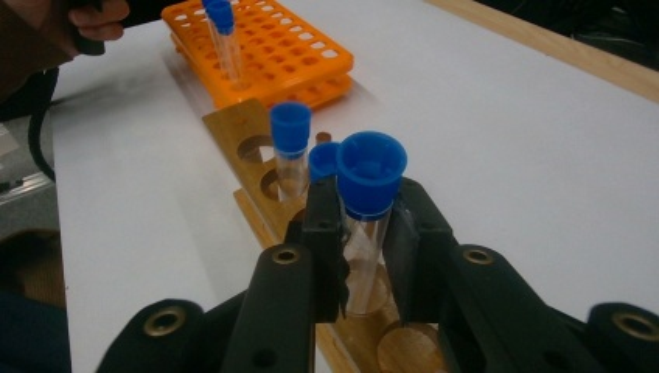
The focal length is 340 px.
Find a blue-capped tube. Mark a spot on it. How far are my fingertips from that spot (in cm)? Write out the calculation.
Where the fingertips would meet: pixel (355, 205), depth ≈ 11.2 cm
Blue-capped tube: pixel (289, 112), depth ≈ 13.1 cm
Forward = object depth − fingertip depth = 13.1 − 11.2 = 1.9 cm
Right of the fingertips ≈ -2.4 cm
Down from the fingertips ≈ -3.5 cm
Straight-line distance = √(forward² + right² + down²) = √(1.9² + (-2.4)² + (-3.5)²) = 4.6 cm
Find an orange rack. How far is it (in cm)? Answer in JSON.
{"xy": [299, 66], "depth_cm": 30.2}
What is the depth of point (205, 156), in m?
0.30
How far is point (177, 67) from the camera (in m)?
0.40
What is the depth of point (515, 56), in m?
0.38
